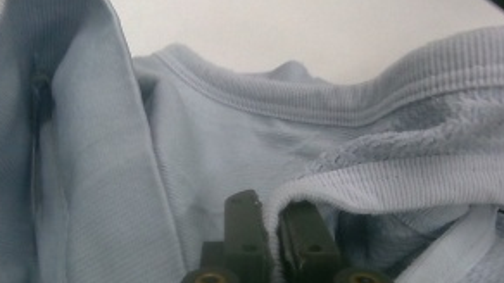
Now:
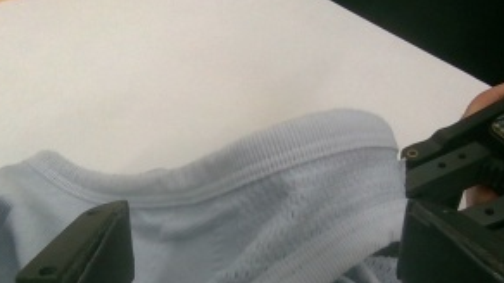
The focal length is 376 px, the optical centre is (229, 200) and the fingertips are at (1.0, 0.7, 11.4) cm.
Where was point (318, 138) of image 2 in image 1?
out of view
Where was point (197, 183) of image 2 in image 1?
[365, 105]
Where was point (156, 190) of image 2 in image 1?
[310, 104]
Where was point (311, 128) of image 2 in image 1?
out of view
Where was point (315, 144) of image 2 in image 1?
out of view
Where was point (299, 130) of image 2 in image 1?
[492, 44]
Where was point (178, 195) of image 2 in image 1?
[338, 115]
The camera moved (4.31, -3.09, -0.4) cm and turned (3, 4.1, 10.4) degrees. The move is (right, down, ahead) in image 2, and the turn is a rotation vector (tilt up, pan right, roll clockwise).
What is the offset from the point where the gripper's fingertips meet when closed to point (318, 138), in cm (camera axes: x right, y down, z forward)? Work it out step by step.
Same point in image 1: out of view, so can't triangulate
Depth by eye ≈ 12.7 cm
Right of the camera = (x - centre x) · depth / focal length = (318 - 229) · 12.7 / 376 = 3.0 cm
Down from the camera = (y - centre y) · depth / focal length = (138 - 200) · 12.7 / 376 = -2.1 cm
From the fingertips = (right, down, depth) - fingertips = (3.0, -2.1, 12.7) - (1.0, 0.7, 11.4) = (2.0, -2.8, 1.3) cm
Would the fingertips close on that exact spot? no
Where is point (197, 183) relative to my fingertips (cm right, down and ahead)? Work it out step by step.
Same point in image 1: (365, 105)
Lens distortion: small
Without the rotation = (365, 105) rotated by (-3, -4.1, -10.4) degrees = (317, 108)
Parallax in x = 317 - 197 = 120 px
Pixels from centre = 317 - 229 = 88 px
Depth = (focal length · move right - pixels from centre · move ahead) / parallax = (376 · 4.31 - 88 · (-0.4)) / 120 = (1620.56 - (-35.2)) / 120 = 1655.76 / 120 = 13.8 cm
Right of the camera = (x - centre x) · depth / focal length = (197 - 229) · 13.8 / 376 = -1.2 cm
Down from the camera = (y - centre y) · depth / focal length = (183 - 200) · 13.8 / 376 = -0.6 cm
From the fingertips = (right, down, depth) - fingertips = (-1.2, -0.6, 13.8) - (1.0, 0.7, 11.4) = (-2.2, -1.3, 2.4) cm
Would the fingertips close on that exact spot? no
